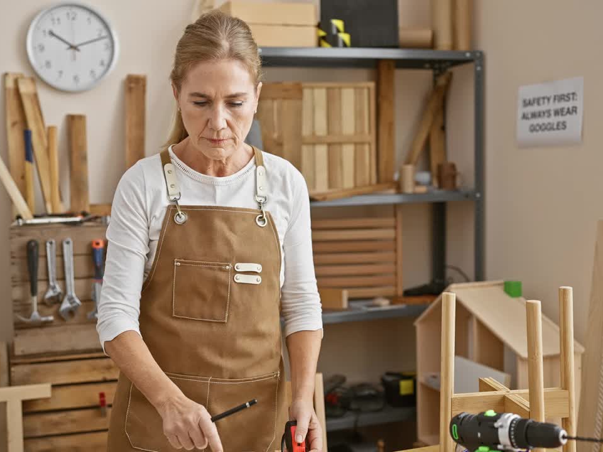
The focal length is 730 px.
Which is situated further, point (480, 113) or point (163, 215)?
point (480, 113)

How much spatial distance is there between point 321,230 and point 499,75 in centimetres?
103

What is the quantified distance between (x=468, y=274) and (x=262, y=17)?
1542 millimetres

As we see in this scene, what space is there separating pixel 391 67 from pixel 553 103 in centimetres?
87

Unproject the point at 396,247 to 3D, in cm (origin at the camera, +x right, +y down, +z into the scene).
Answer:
(44, 10, 346)

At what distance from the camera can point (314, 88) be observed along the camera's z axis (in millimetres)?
3236

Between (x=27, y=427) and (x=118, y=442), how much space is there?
3.92 ft

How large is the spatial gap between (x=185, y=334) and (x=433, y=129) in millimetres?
2301

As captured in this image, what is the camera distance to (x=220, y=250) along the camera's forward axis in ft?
5.39

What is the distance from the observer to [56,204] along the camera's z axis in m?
3.05

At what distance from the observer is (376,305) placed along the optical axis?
326cm

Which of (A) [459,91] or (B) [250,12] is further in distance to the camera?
(A) [459,91]

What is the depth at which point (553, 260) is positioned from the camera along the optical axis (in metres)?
2.93

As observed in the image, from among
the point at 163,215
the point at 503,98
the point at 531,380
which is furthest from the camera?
the point at 503,98

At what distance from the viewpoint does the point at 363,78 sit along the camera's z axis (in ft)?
11.7

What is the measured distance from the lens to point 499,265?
3.30 m

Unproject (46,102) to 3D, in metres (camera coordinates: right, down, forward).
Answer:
(-1.10, -0.54, 3.11)

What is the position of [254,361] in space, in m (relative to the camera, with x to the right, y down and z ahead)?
(-0.11, 0.31, 1.66)

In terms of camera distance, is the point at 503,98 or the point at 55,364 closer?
the point at 55,364

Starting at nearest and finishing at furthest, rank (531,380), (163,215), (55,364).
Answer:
(531,380) < (163,215) < (55,364)

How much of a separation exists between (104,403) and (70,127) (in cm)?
120

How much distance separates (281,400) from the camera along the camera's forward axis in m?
1.73

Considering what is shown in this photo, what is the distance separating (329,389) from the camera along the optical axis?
11.2ft
